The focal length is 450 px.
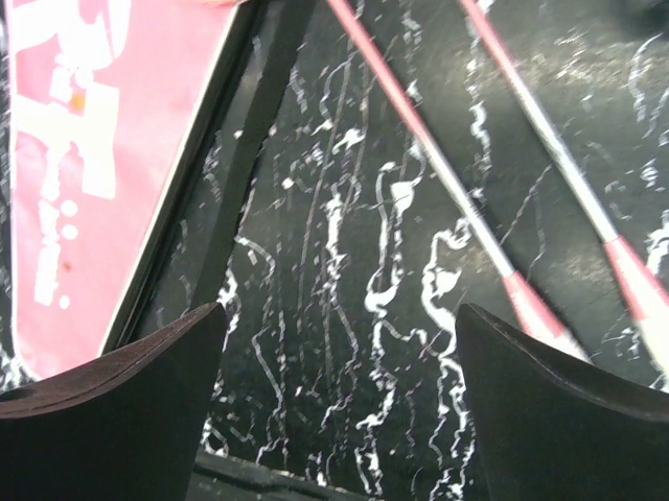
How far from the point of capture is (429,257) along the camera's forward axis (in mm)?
290

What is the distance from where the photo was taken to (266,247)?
333 mm

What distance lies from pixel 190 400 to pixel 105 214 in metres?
0.29

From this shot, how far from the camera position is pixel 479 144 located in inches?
10.23

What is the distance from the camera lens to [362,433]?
1.150 feet

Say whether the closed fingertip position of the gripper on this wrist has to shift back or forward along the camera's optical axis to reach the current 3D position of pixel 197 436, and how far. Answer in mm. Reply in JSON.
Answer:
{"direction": "back", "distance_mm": 25}

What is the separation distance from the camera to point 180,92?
30.9cm

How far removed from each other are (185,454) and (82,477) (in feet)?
0.16

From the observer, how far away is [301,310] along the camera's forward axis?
337mm

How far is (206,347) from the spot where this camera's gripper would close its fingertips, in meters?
0.04

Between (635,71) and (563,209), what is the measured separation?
0.08 meters

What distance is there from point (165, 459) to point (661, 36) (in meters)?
0.27

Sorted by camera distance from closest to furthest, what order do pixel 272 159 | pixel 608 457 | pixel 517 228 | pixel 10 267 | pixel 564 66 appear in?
1. pixel 608 457
2. pixel 564 66
3. pixel 517 228
4. pixel 272 159
5. pixel 10 267

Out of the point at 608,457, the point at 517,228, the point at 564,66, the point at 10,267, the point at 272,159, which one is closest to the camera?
the point at 608,457

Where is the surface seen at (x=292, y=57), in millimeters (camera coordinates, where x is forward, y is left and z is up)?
(285, 27, 121)

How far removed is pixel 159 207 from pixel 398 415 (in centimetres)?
23.8

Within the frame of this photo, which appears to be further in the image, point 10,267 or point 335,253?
point 10,267

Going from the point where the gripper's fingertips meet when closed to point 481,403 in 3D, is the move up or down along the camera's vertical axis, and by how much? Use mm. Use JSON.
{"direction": "down", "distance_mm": 21}

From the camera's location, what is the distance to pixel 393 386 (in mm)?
328

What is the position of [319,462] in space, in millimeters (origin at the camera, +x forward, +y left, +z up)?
(376, 13, -178)

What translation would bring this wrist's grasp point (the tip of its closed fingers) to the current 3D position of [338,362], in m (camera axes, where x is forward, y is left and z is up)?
(0.190, -0.001, -0.063)

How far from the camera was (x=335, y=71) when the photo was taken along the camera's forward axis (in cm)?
27.8

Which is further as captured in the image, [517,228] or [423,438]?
[423,438]

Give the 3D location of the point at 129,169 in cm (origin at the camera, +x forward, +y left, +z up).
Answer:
(34.0, 15.3, 6.0)

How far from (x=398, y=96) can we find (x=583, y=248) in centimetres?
13.7

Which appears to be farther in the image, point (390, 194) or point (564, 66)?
point (390, 194)

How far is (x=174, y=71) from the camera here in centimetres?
30.6
